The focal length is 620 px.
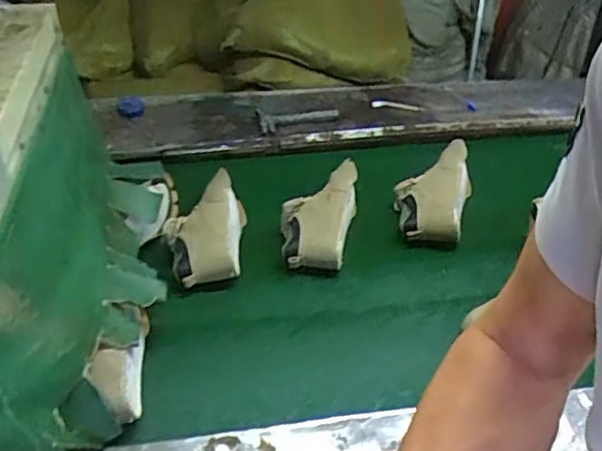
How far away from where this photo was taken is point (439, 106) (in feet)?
5.084

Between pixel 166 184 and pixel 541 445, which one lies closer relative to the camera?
pixel 541 445

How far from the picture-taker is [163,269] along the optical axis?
1.172 meters

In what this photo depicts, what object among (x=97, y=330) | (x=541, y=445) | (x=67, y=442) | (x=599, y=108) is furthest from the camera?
(x=97, y=330)

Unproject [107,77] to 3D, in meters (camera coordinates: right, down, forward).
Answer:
(-0.721, -0.552, 2.299)

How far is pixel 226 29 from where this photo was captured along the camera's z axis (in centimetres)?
228.4

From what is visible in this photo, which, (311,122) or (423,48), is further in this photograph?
(423,48)

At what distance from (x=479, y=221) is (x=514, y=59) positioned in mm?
1397

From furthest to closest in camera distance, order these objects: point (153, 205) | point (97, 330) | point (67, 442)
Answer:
point (153, 205)
point (97, 330)
point (67, 442)

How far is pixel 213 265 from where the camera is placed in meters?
1.144

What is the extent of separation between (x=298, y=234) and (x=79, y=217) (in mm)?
396

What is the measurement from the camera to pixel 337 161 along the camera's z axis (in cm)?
146.6

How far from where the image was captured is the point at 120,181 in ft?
3.970

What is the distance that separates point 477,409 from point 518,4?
2283 mm

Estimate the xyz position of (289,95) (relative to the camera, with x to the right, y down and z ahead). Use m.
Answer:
(-0.030, -0.331, 1.575)

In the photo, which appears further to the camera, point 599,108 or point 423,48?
point 423,48

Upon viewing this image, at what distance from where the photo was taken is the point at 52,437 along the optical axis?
78.3 cm

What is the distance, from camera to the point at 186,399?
964mm

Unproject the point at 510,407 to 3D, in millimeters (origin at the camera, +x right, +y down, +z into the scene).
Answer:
(141, 122, 417)

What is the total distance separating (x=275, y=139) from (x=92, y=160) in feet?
1.591

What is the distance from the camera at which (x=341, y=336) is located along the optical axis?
1.090m

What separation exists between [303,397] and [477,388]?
607 millimetres

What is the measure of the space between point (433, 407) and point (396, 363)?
0.615 meters
